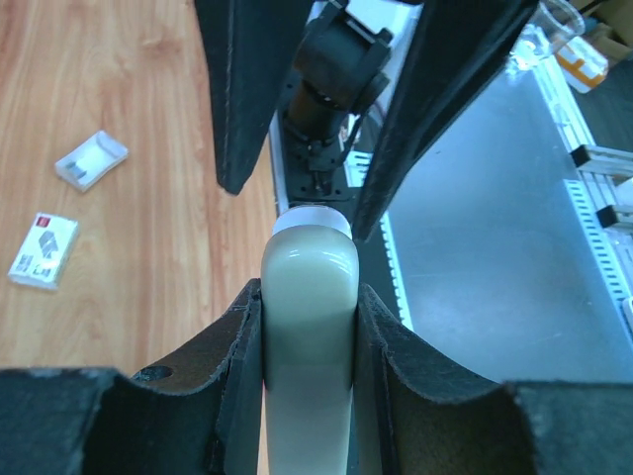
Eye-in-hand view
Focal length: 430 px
**How far is point column 582, row 277 from me, looking through this camera? Round it.**
57 centimetres

**Is it more than 60 centimetres from the camera to point column 162, row 246?**
no

**Taking depth into account, what's the distance between point column 557, row 106 and point column 49, row 308? Round it.**
80 centimetres

